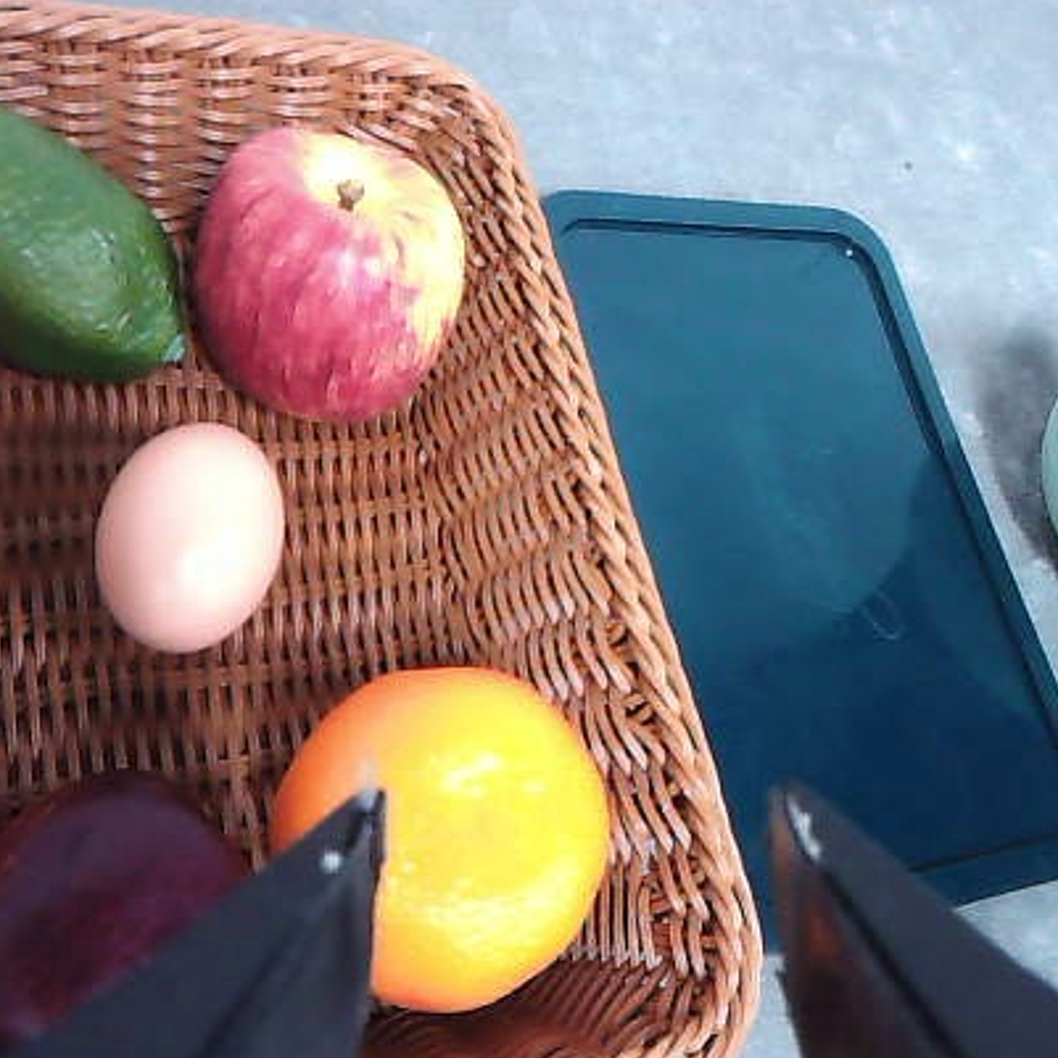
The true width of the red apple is 6.8 cm.
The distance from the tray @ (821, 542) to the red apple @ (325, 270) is 20.9 cm.
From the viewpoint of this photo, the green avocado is 28.9 cm away.
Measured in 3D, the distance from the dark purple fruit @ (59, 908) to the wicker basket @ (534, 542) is 15.4 cm.
